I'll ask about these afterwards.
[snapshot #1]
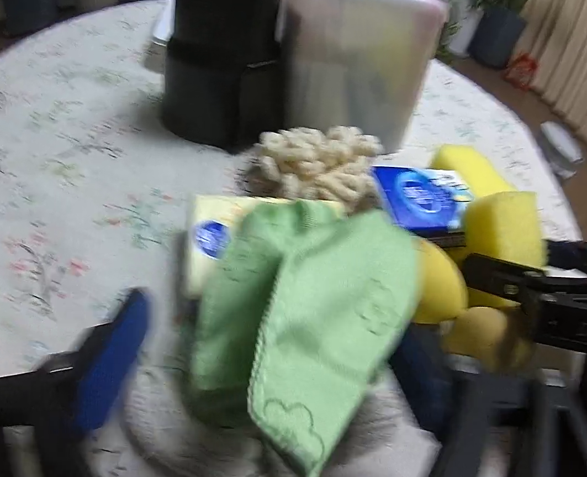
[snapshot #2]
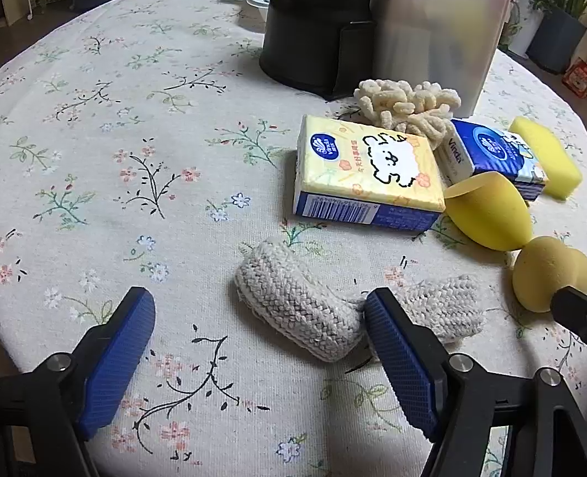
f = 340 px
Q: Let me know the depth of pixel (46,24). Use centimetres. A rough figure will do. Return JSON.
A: {"estimate_cm": 128}
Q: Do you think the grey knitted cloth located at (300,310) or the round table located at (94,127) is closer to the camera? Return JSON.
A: {"estimate": "grey knitted cloth"}
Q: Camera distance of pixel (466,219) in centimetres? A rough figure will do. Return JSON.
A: {"estimate_cm": 16}
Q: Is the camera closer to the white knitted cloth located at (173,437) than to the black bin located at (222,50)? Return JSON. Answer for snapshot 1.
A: {"estimate": true}
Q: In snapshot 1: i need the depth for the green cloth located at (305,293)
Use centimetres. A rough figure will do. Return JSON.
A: {"estimate_cm": 8}
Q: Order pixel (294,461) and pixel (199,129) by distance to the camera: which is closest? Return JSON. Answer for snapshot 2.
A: {"estimate": "pixel (294,461)"}
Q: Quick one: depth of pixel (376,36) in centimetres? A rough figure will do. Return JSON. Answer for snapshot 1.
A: {"estimate_cm": 18}
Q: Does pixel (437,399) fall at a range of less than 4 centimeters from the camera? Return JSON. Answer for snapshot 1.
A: {"estimate": false}
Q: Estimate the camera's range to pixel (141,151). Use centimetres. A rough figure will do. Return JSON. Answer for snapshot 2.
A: {"estimate_cm": 18}
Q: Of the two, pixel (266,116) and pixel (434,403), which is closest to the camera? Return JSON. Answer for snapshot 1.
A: {"estimate": "pixel (434,403)"}
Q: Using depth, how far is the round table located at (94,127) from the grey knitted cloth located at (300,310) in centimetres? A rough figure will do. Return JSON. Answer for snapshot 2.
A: {"estimate_cm": 17}
